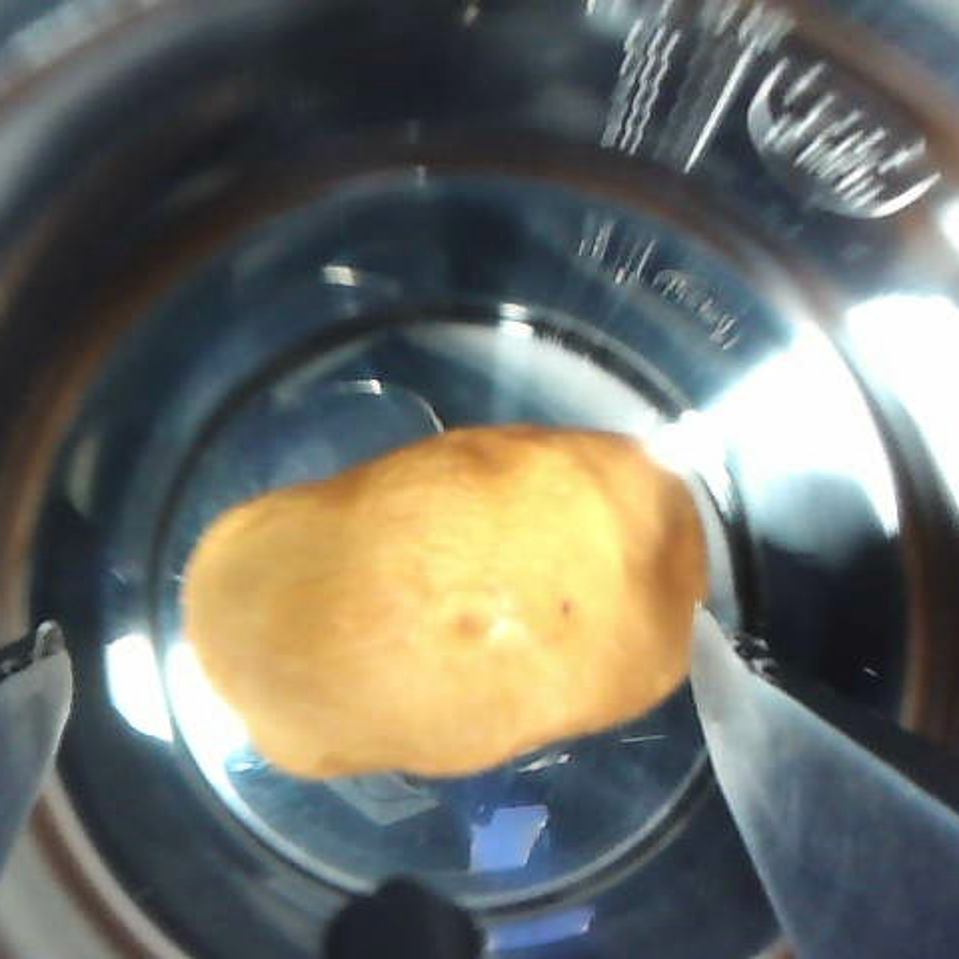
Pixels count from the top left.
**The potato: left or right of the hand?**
Right

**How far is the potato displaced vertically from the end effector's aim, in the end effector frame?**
3 mm up

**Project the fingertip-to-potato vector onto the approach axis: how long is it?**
About 10 mm

